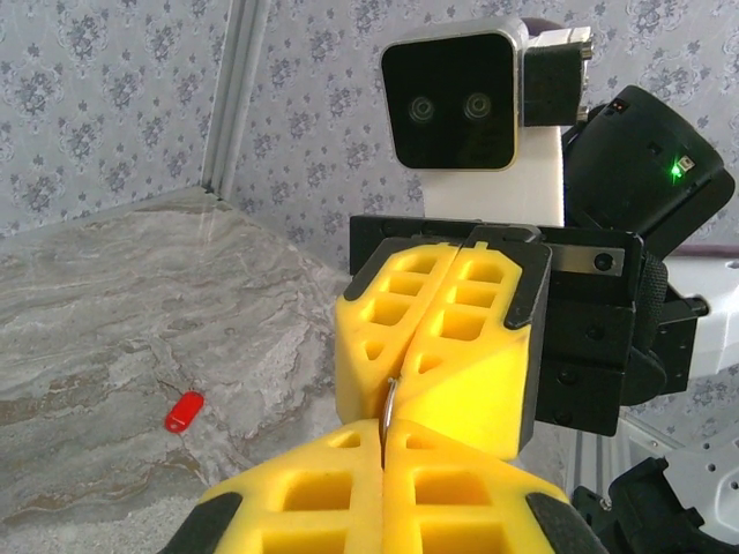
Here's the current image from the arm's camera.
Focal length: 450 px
Question: I need the depth offset of the key at 184,411 relative to the point at 397,328, please. (Unit: mm) A rough figure will do.
Answer: about 325 mm

Question: Measure the straight-line distance from the key at 184,411 to the point at 476,110. (Unit: mm) A rough figure will do.
Answer: about 407 mm

Question: Determine whether the point at 209,261 or the point at 476,110 is closer to the camera.
Answer: the point at 476,110

Question: From the camera's point of view, how much farther is the point at 231,289 than the point at 525,219, in mm? A rough figure will do.
Answer: about 448 mm

